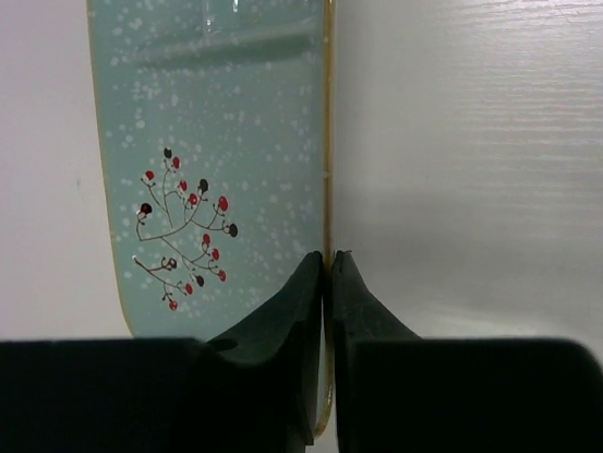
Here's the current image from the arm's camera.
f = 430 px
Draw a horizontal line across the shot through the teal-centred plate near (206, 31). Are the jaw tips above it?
no

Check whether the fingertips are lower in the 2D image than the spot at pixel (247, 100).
yes

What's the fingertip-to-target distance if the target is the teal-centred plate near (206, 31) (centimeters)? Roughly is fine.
10 centimeters

